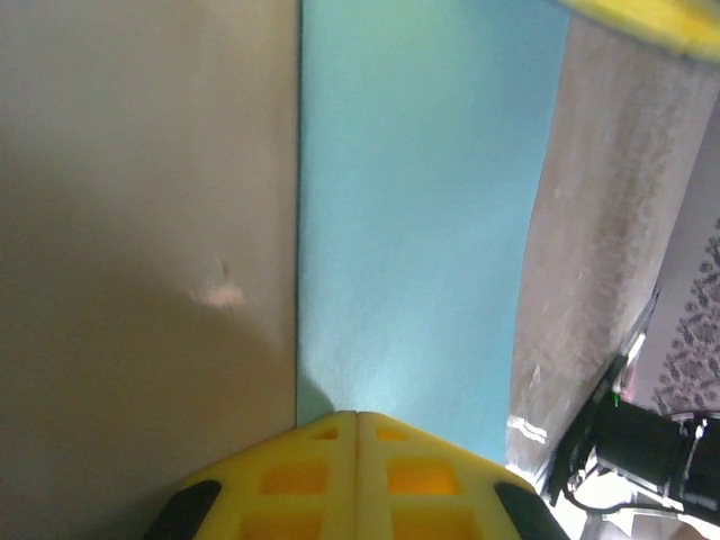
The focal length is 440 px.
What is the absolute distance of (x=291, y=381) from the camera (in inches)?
3.03

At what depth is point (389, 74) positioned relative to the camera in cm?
7.3

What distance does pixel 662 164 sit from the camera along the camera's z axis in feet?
1.06

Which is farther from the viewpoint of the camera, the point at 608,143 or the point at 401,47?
the point at 608,143

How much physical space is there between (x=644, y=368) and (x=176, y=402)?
77.2 centimetres

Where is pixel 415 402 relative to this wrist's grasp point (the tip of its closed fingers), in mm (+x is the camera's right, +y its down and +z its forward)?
(15, -2, 17)

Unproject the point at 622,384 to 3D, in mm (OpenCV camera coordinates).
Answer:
(300, 123, 488)

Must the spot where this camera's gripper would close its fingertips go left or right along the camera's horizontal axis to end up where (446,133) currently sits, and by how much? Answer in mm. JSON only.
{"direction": "right", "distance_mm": 17}

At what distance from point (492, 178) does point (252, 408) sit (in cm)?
7.4

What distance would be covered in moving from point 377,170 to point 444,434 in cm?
9.3

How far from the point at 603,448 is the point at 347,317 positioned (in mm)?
406

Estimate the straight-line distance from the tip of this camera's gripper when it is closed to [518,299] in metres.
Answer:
0.09

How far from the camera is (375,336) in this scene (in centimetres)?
8.8

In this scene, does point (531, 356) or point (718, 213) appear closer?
point (531, 356)

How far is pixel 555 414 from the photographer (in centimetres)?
28.2

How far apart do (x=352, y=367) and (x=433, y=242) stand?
3.1 cm

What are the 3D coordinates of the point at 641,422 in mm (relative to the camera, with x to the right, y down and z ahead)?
(250, 128, 378)

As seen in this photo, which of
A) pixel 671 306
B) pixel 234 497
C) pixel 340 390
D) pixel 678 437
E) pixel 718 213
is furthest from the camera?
pixel 671 306

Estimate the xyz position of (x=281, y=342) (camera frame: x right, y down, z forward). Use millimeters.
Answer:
(-12, 11, 72)

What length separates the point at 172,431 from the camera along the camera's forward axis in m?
0.06

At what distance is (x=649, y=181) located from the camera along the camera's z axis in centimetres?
30.1

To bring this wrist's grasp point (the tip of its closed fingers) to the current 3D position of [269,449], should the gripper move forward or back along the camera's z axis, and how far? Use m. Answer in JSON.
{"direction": "back", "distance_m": 0.019}

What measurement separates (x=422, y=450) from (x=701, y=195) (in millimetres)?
669

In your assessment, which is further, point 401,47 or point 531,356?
point 531,356

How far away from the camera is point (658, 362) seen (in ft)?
2.13

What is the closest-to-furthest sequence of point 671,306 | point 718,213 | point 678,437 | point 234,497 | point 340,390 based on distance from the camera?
point 234,497
point 340,390
point 678,437
point 718,213
point 671,306

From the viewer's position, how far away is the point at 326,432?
82 mm
